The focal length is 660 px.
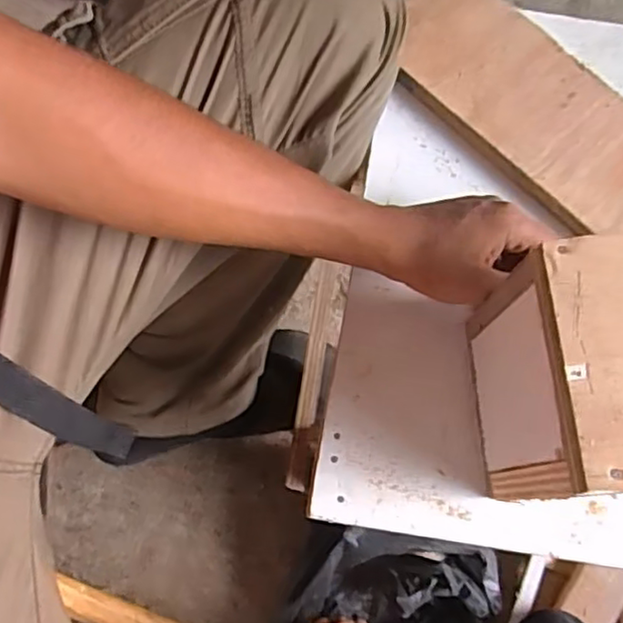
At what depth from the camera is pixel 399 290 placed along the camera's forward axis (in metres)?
0.473

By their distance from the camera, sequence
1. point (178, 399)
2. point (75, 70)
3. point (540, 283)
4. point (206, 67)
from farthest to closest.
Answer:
point (178, 399)
point (206, 67)
point (540, 283)
point (75, 70)

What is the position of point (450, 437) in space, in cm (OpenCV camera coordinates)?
(9.5, 8.7, 44.7)

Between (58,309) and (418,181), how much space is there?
0.916 feet

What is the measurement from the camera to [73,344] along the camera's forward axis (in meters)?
0.385

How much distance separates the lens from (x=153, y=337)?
0.528 m

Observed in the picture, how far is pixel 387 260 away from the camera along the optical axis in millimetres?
415

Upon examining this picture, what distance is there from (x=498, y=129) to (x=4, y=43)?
346 millimetres

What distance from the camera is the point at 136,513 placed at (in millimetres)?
681

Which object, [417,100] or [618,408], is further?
[417,100]

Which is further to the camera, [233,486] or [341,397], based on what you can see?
[233,486]

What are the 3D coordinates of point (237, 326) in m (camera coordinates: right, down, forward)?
(-0.060, 0.013, 0.541)

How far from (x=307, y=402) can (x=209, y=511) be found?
0.566 feet

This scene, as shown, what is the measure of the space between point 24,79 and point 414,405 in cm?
30.7

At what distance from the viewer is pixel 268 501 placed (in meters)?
0.683

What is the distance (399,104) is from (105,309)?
0.278m

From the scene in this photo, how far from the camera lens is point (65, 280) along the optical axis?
1.241 feet

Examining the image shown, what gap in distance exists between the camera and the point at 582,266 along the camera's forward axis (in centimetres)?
31.3

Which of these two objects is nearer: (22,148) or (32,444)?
(22,148)

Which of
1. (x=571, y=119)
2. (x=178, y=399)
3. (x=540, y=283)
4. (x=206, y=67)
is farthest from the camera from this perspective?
(x=178, y=399)

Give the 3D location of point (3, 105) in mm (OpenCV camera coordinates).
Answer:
(-128, -85, 277)

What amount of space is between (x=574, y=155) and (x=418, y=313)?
0.540 feet

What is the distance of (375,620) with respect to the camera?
2.044 ft
